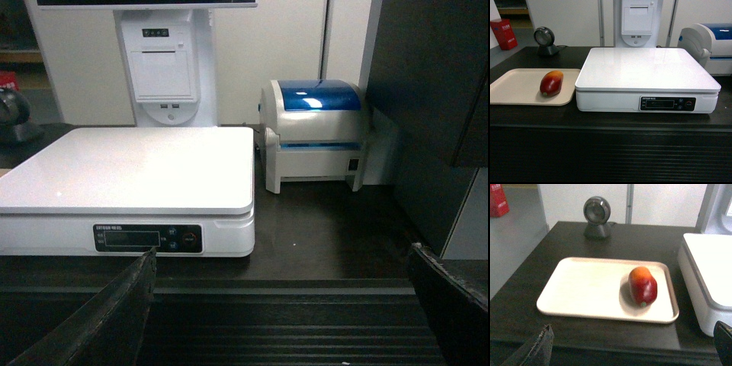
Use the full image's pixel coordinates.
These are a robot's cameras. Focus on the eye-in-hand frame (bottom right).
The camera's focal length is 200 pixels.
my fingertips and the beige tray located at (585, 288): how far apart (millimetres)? 385
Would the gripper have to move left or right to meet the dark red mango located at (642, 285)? right
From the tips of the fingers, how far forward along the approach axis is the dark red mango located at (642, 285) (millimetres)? 274
